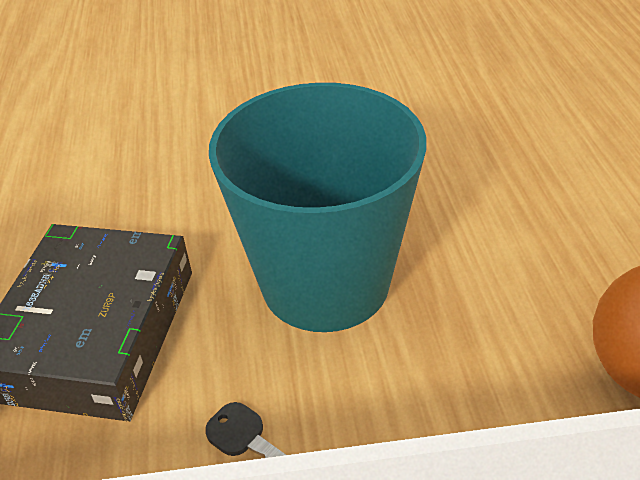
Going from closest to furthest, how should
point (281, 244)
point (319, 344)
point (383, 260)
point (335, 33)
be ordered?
point (281, 244), point (383, 260), point (319, 344), point (335, 33)

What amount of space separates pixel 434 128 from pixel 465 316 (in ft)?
0.49

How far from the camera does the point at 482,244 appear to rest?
0.37m

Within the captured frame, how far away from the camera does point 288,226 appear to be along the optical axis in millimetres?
272

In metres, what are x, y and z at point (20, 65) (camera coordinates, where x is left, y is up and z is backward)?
(0.213, 0.124, -0.519)

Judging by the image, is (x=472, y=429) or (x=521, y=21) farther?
(x=521, y=21)

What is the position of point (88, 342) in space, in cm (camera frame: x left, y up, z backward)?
(9.5, -4.2, -29.9)

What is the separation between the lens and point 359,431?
0.964ft

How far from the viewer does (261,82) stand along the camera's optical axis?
0.49m

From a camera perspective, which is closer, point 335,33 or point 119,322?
point 119,322

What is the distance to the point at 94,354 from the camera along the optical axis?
0.965ft

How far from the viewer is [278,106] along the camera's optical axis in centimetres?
32.6

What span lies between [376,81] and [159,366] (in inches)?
9.91

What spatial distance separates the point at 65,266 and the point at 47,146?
0.471 ft

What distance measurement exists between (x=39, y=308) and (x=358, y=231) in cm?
14.4

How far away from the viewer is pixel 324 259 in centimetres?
28.7

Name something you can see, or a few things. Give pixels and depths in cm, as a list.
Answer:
- cup (314, 169): 34.9 cm
- box (89, 319): 30.8 cm

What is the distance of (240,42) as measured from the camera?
52.9cm
